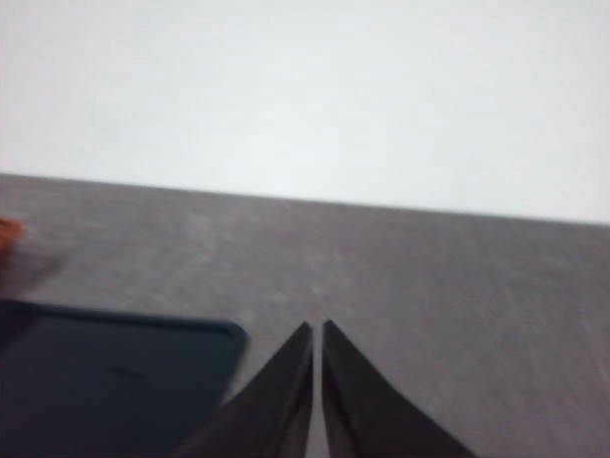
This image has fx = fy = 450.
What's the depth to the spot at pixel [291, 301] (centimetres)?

47.2

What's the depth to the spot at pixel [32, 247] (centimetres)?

56.0

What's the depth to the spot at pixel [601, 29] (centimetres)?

57.5

